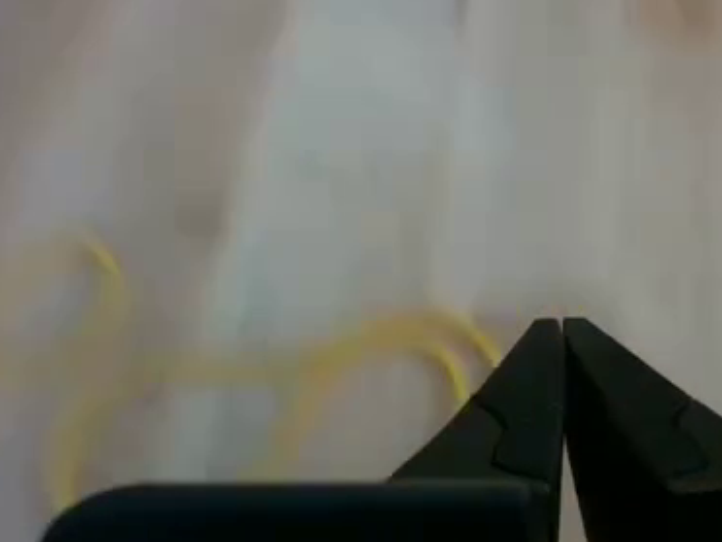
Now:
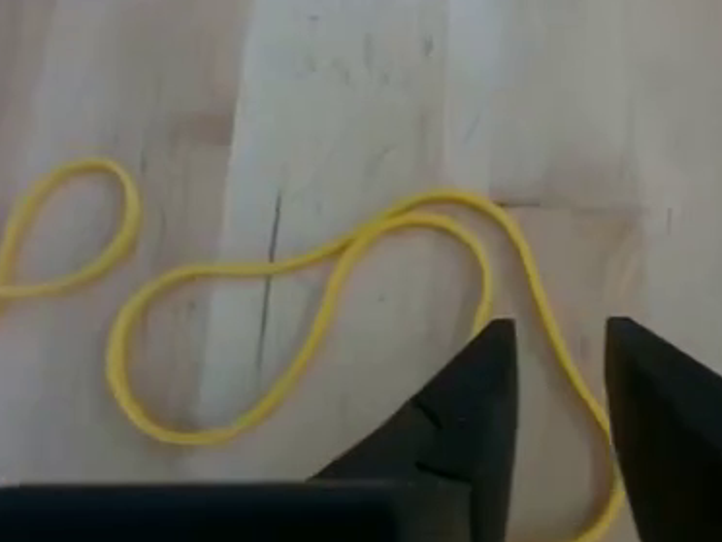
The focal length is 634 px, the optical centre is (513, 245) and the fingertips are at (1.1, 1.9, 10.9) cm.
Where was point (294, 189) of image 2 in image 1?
[278, 292]
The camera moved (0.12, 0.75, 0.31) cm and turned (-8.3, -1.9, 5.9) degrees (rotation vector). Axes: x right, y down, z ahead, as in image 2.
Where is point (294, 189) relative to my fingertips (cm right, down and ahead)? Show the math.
Same point in image 1: (278, 292)
Lens distortion: small
With the camera's turn undone = (278, 292) rotated by (8.3, 1.9, -5.9) degrees = (304, 223)
Shift in y = 223 - 189 = 34 px
Pixels from centre = 223 - 245 = -22 px
Depth = (focal length * move down - pixels from centre * move ahead) / shift = (634 * 0.75 - (-22) * 0.31) / 34 = (475.5 - (-6.82)) / 34 = 482.32 / 34 = 14.2 cm
Right of the camera = (x - centre x) * depth / focal length = (294 - 513) * 14.2 / 634 = -4.9 cm
Down from the camera = (y - centre y) * depth / focal length = (189 - 245) * 14.2 / 634 = -1.3 cm
From the fingertips = (right, down, depth) - fingertips = (-4.9, -1.3, 14.2) - (1.1, 1.9, 10.9) = (-6.0, -3.2, 3.3) cm
Would the fingertips close on that exact spot? no
